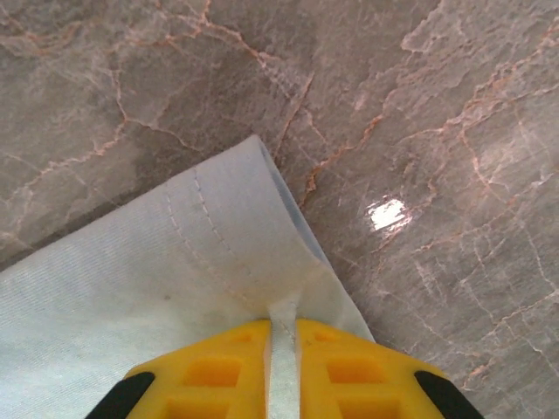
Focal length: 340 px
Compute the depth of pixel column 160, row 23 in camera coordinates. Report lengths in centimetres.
6.5
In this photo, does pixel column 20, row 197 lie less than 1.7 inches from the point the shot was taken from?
No.
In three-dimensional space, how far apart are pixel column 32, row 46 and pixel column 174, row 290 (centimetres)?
5.8
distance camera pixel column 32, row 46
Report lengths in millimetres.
64
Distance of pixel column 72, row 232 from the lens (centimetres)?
7.9
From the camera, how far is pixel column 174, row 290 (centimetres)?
8.3
